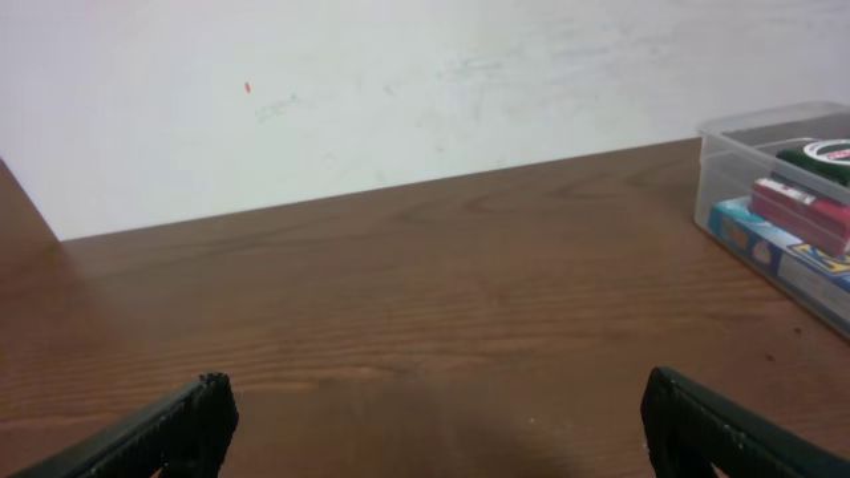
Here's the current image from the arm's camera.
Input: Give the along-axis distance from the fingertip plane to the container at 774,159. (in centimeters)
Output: 23.8 centimeters
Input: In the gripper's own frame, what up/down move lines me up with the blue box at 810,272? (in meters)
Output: down 0.086 meters
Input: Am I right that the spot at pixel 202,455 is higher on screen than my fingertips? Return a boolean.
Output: false
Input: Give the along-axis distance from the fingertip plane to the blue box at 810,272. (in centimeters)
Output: 19.9 centimeters
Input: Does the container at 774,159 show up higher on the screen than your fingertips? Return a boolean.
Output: true
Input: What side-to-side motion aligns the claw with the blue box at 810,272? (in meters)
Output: right 0.279 meters
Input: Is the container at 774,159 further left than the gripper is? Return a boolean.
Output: false
